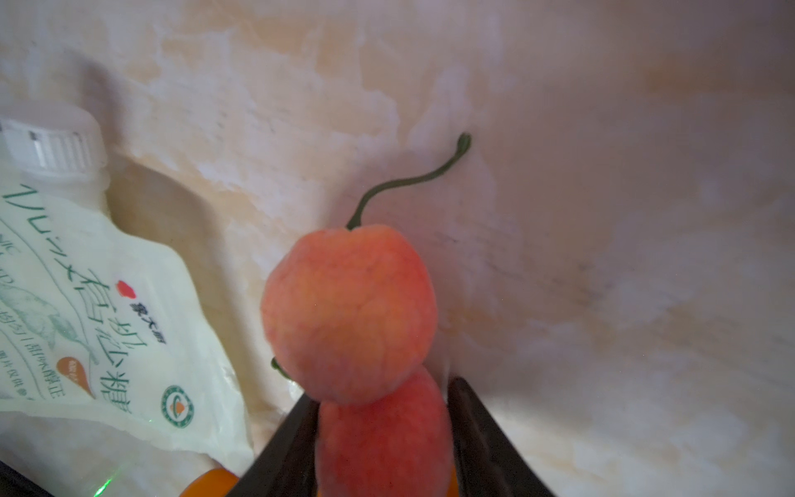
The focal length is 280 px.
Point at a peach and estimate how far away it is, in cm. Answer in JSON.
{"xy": [383, 443], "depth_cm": 6.7}
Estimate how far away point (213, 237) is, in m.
0.102
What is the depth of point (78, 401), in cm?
15.1
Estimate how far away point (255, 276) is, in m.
0.103
